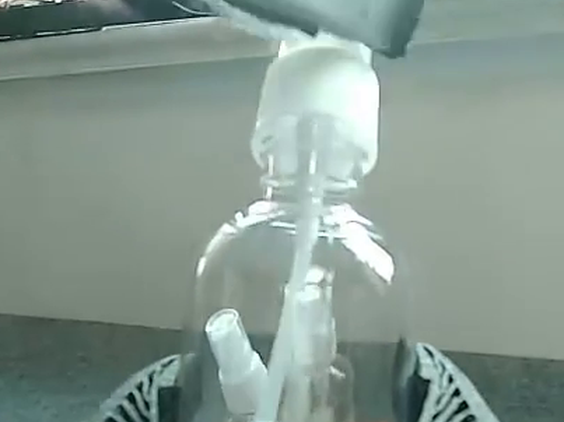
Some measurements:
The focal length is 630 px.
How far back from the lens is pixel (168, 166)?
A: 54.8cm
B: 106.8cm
A
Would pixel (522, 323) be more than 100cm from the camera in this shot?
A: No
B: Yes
A
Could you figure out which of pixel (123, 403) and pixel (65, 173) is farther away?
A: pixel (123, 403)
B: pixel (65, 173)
B
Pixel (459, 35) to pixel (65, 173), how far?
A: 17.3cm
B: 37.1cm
B
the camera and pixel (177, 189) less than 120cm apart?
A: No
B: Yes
B
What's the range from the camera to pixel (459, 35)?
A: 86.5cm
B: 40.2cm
B
